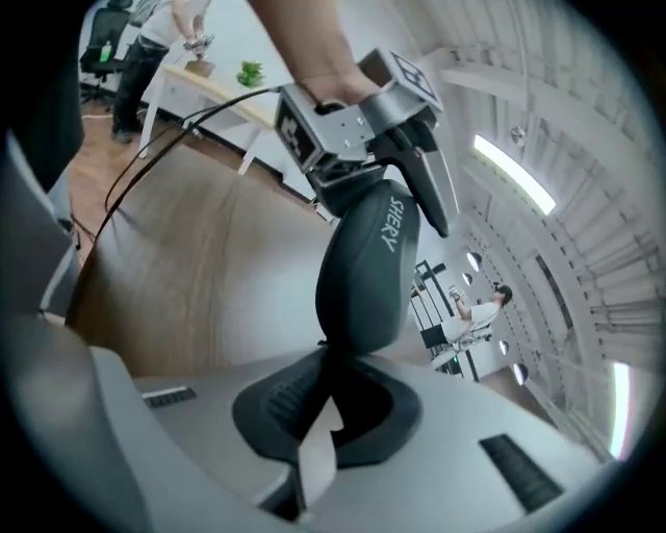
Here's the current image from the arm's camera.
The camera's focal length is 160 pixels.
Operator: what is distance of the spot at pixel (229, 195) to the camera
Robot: ~318 mm
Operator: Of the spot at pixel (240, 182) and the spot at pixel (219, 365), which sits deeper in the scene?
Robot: the spot at pixel (240, 182)
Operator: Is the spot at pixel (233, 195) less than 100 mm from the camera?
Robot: no
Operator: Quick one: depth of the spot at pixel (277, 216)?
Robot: ~425 mm
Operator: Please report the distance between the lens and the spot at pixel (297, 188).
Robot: ~2104 mm
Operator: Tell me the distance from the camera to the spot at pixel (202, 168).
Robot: ~282 mm
